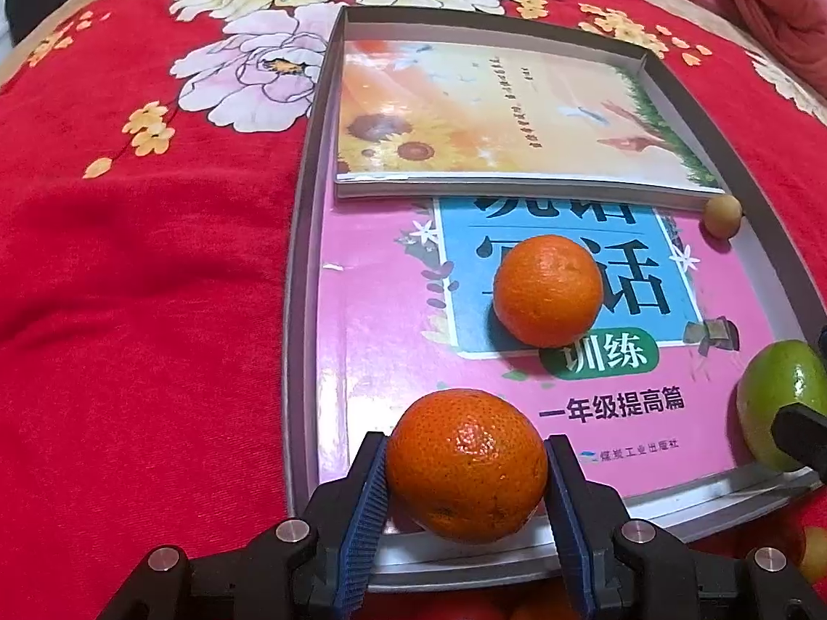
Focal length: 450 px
**For my lab report, what is the width of the orange at (467, 465)? Tell me briefly.**
Roughly 1.5 inches.

**Say which is nearer to the lens: the small brown fruit at (725, 215) or the grey tray at (310, 240). Tell me briefly.**
the grey tray

**Can you tell me which is farther away, the pink book at (393, 356) or the orange at (467, 465)? Tell me briefly.**
The pink book, it's more distant.

